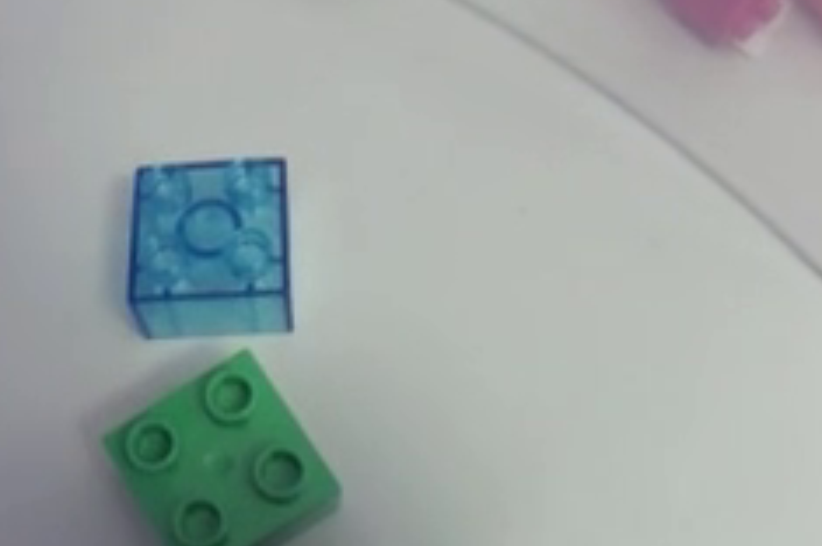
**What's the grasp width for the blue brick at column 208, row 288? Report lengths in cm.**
about 3.1 centimeters

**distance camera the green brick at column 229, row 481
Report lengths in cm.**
about 13.7 centimeters

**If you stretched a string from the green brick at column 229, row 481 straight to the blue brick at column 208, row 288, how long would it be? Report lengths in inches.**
about 1.5 inches

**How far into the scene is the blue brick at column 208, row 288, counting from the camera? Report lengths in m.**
about 0.149 meters

